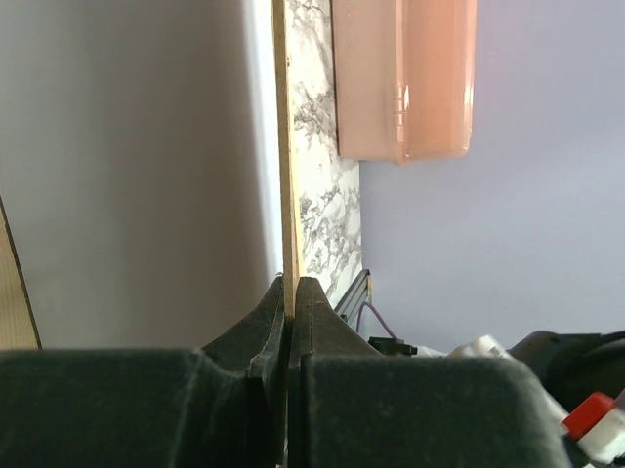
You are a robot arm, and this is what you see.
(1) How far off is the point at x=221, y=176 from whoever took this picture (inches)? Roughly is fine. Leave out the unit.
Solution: 13
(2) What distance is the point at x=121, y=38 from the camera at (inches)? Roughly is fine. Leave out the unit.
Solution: 9
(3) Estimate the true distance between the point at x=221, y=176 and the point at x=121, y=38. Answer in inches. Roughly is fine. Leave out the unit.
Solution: 5
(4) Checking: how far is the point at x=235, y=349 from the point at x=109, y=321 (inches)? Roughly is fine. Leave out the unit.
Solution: 8
